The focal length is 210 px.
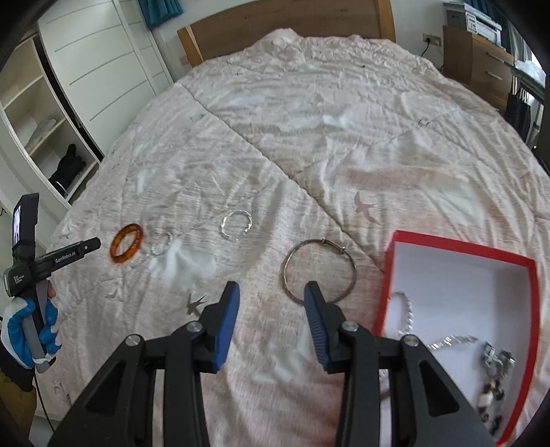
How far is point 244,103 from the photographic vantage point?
1.583 ft

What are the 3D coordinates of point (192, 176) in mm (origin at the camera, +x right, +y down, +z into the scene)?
(-133, -91, 327)

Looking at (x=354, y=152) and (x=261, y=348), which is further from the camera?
(x=354, y=152)

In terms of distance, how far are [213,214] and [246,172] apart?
7.9 centimetres

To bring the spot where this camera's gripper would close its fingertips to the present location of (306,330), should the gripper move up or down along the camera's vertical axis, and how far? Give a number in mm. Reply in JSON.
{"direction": "down", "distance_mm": 47}

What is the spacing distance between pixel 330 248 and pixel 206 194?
189 millimetres

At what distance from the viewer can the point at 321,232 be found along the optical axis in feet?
0.702

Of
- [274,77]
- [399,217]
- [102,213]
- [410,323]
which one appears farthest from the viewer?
[274,77]

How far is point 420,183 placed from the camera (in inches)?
8.37

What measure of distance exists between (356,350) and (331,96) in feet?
1.661

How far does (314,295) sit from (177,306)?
6.44 inches

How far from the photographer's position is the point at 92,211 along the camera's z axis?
41.0cm

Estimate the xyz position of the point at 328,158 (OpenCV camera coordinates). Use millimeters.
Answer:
(77, -100, 269)

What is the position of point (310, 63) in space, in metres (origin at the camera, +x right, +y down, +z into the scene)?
(0.152, -0.671, 0.634)

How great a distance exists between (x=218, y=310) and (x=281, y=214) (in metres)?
0.160

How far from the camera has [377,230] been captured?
0.649 feet

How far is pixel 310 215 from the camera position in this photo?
0.226 meters

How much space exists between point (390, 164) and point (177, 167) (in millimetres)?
360

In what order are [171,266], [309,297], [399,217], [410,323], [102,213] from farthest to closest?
[102,213] > [171,266] > [399,217] > [410,323] > [309,297]

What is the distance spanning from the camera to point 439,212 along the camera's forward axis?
0.189 m

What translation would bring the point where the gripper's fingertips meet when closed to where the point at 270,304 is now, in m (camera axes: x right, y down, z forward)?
(-0.003, 0.029, 0.055)

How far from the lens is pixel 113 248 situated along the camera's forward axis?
0.287 metres

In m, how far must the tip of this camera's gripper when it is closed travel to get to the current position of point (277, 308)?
0.061

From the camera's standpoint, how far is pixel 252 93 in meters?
0.530

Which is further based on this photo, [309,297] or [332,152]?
[332,152]

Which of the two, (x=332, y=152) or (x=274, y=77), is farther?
(x=274, y=77)

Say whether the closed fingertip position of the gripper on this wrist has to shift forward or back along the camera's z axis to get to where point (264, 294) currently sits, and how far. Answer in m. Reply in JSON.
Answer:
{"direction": "forward", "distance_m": 0.061}
